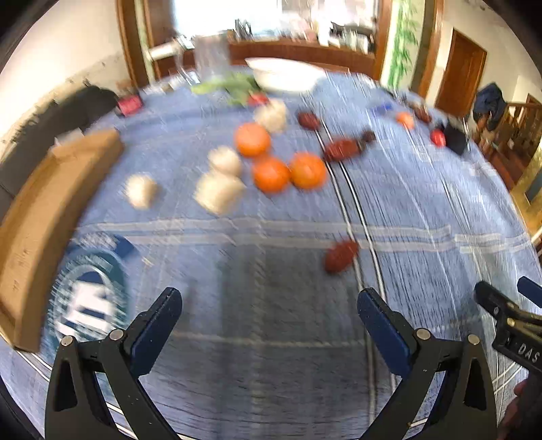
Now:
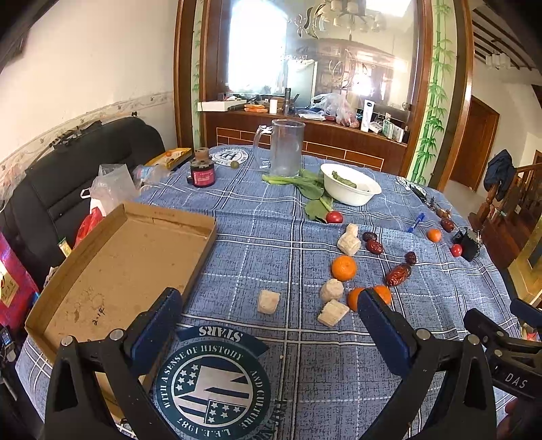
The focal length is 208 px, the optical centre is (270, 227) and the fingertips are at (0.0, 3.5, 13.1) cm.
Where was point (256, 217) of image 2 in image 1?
[167, 121]
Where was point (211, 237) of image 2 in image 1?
[113, 147]
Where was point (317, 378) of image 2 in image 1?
[185, 292]
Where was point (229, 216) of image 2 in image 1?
[140, 127]
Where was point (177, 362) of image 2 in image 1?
[60, 280]
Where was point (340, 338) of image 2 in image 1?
[232, 229]
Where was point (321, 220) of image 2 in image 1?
[242, 106]
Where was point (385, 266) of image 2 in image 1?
[326, 142]
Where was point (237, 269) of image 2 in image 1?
[131, 170]
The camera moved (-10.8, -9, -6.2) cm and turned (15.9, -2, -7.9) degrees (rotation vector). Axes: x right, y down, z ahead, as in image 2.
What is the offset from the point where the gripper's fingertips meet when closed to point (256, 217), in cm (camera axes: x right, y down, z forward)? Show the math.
Same point in image 1: (167, 121)
Lens distortion: too large to triangulate
Depth by eye ≈ 36.2 cm
Right of the camera = (x − centre x) × depth / focal length = (256 − 270) × 36.2 / 208 = -2.4 cm
Down from the camera = (y − centre y) × depth / focal length = (217 − 227) × 36.2 / 208 = -1.7 cm
Offset = (right, down, depth) − fingertips = (-2.4, -1.7, 36.2) − (0.0, 3.5, 13.1) = (-2.4, -5.2, 23.1) cm
Between the fingers? no
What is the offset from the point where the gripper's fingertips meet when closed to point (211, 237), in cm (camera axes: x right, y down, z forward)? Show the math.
Same point in image 1: (113, 147)
Lens distortion: too large to triangulate
Depth by eye ≈ 29.7 cm
Right of the camera ≈ -8.6 cm
Down from the camera ≈ 1.3 cm
Offset = (right, down, depth) − fingertips = (-8.6, 1.3, 29.7) − (0.0, 3.5, 13.1) = (-8.6, -2.2, 16.6) cm
Between the fingers? no
